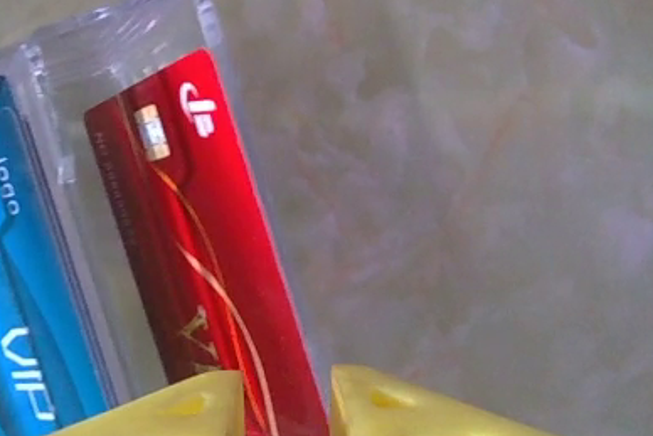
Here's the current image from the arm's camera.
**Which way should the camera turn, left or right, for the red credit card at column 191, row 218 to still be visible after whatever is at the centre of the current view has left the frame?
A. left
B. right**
A. left

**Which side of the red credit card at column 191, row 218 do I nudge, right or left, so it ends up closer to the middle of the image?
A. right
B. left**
B. left

